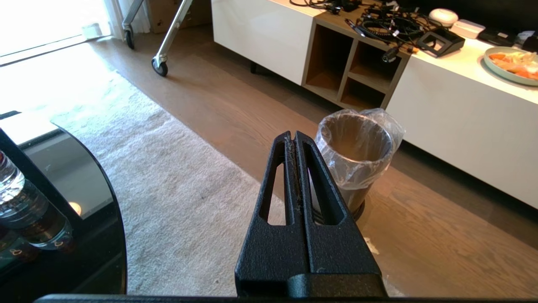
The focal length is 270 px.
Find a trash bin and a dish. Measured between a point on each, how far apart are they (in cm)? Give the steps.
Trash bin: at (359, 136), depth ≈ 83.1 cm
Dish: at (520, 59), depth ≈ 83.4 cm
Gap across the image ≈ 55.2 cm
Depth gap = 83.4 - 83.1 = 0.3 cm
Distance = sqrt(gap across the image^2 + depth gap^2) = sqrt(55.2^2 + 0.3^2) = 55.2 cm
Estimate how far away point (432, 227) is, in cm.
92.2
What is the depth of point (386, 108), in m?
1.023
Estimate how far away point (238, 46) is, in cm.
142.6
